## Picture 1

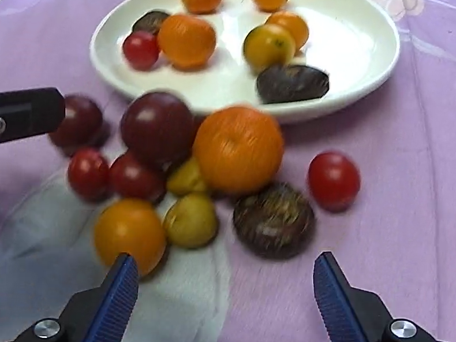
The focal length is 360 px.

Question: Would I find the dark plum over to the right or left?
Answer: left

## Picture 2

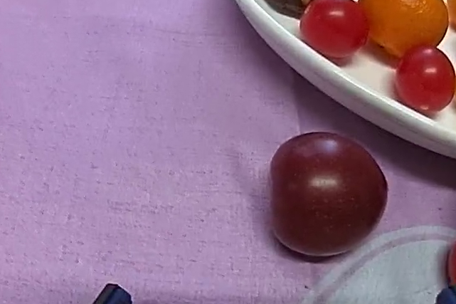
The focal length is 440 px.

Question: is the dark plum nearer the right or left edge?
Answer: right

